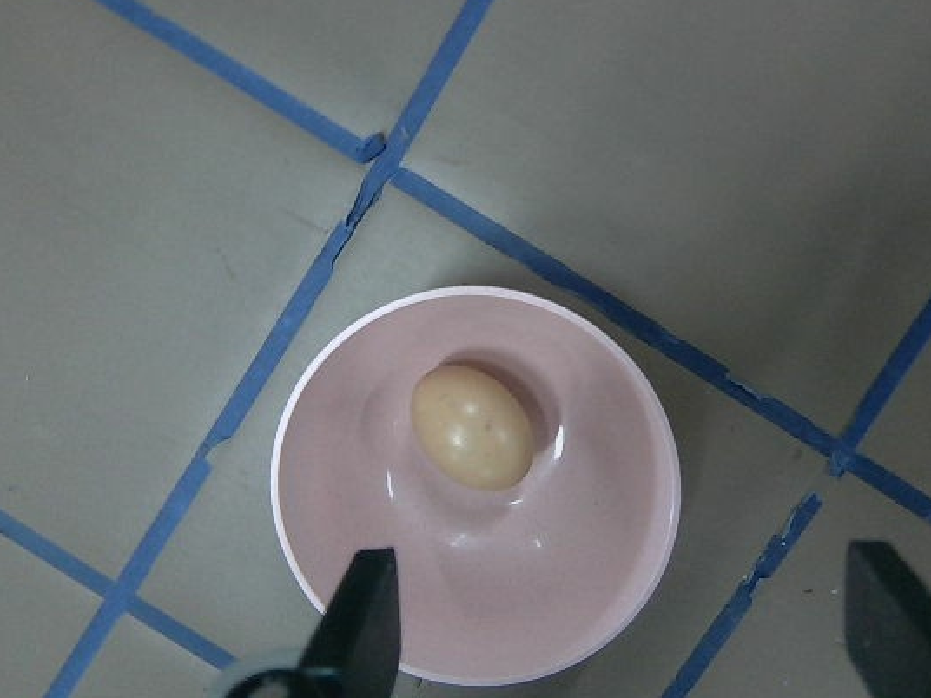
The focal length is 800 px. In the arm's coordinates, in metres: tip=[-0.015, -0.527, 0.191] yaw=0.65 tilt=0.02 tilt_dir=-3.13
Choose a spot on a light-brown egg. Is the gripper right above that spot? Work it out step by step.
Light-brown egg: at (471, 426)
Where the gripper would land: (593, 385)
Error right in the picture ~ -0.049 m
Error up in the picture ~ -0.014 m
Picture right, in the arm's axes = (cos(yaw), sin(yaw)) = (cos(0.65), sin(0.65)) = (0.796, 0.605)
Picture up, in the arm's axes = (-sin(yaw), cos(yaw)) = (-0.605, 0.796)
Move = error right * picture right + error up * picture up = -0.049 * (0.796, 0.605) + (-0.014) * (-0.605, 0.796) = (-0.031, -0.041) m
New position = tip + move = (-0.015, -0.527) + (-0.031, -0.041) = (-0.046, -0.568) m
Distance to move = sqrt((-0.031)**2 + (-0.041)**2) = 0.051 m
Lined up (within 0.02 m)? 0.051 >= 0.02, so no
